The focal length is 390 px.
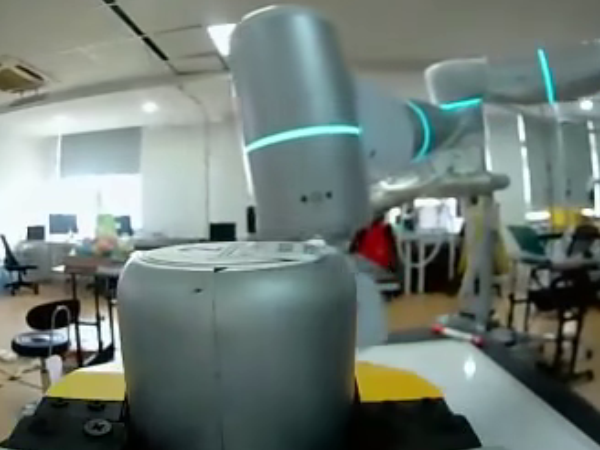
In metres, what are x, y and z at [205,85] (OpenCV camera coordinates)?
(-1.041, -1.578, 4.074)

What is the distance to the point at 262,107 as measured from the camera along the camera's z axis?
278 millimetres

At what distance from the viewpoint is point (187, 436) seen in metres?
0.066

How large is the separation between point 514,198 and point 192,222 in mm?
4198

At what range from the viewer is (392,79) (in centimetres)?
402.2

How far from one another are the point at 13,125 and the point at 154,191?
2.434 metres

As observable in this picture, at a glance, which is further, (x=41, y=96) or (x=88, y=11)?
(x=41, y=96)

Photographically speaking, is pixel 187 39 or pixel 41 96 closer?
pixel 187 39

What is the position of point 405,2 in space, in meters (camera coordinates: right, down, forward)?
(0.883, -1.718, 2.618)

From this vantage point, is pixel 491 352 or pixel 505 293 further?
pixel 505 293

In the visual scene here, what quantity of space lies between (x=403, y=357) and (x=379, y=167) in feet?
1.343

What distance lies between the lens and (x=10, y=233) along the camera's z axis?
440.1cm

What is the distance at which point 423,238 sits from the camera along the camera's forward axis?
4418 mm

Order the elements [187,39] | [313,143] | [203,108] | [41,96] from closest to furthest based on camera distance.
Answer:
[313,143] → [187,39] → [41,96] → [203,108]

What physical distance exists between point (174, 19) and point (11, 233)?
13.200 ft

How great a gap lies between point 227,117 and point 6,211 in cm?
347.8

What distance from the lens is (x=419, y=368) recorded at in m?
0.593

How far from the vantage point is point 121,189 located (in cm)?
484.3

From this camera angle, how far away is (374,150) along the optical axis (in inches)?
14.56

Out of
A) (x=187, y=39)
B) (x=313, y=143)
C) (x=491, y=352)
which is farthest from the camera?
(x=187, y=39)

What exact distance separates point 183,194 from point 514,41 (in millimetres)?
4322

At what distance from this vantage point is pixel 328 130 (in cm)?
27.9

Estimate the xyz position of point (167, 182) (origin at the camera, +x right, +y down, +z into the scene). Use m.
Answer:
(-1.740, -0.559, 4.874)
